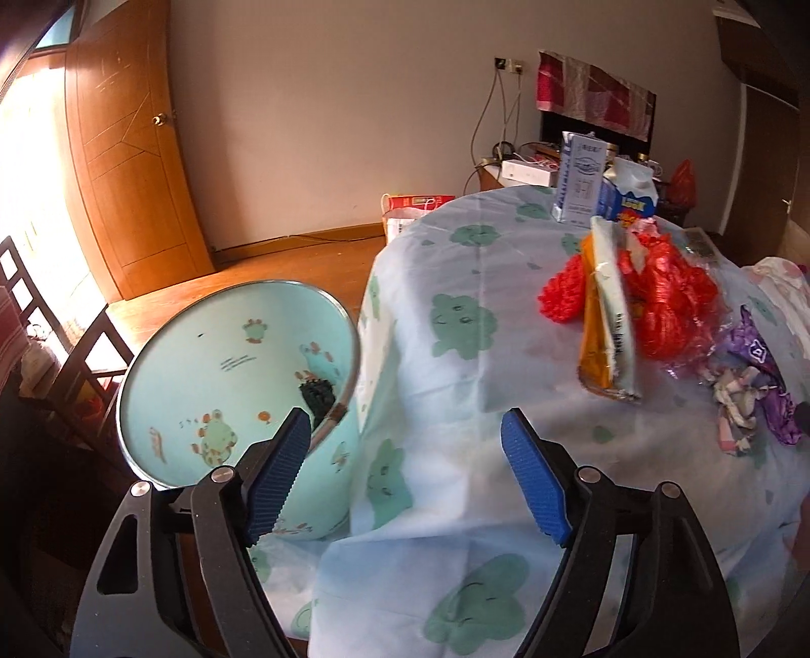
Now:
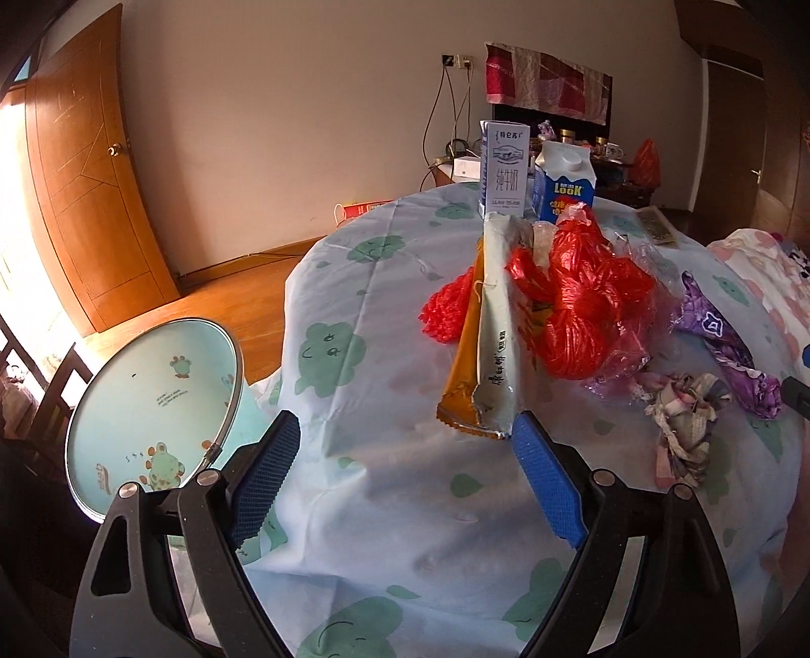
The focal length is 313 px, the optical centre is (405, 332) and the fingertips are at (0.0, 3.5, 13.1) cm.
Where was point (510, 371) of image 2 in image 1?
[628, 345]
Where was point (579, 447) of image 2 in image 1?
[668, 413]
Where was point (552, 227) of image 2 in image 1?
[631, 236]
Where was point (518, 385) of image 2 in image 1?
[634, 357]
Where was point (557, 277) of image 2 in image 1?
[652, 276]
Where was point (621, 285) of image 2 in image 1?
[697, 288]
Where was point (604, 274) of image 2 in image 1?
[687, 278]
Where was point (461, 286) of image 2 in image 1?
[578, 275]
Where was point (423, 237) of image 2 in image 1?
[514, 230]
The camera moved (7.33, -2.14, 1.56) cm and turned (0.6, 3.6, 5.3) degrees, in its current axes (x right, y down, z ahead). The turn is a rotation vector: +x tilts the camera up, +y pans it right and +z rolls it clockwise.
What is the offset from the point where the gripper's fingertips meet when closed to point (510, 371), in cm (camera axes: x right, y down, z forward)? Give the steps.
In image 1: (628, 345)
Lens distortion: too large to triangulate
Estimated depth ≈ 14.6 cm
Right of the camera ≈ 5.1 cm
Down from the camera ≈ 1.9 cm
Offset = (right, down, depth) - fingertips = (5.1, 1.9, 14.6) - (0.0, 3.5, 13.1) = (5.1, -1.6, 1.5) cm
Would the fingertips close on that exact spot? no
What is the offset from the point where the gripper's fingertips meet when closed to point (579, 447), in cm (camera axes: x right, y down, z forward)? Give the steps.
In image 1: (668, 413)
Lens distortion: too large to triangulate
Estimated depth ≈ 13.6 cm
Right of the camera ≈ 9.1 cm
Down from the camera ≈ 6.0 cm
Offset = (right, down, depth) - fingertips = (9.1, 6.0, 13.6) - (0.0, 3.5, 13.1) = (9.1, 2.5, 0.5) cm
Would the fingertips close on that exact spot? no
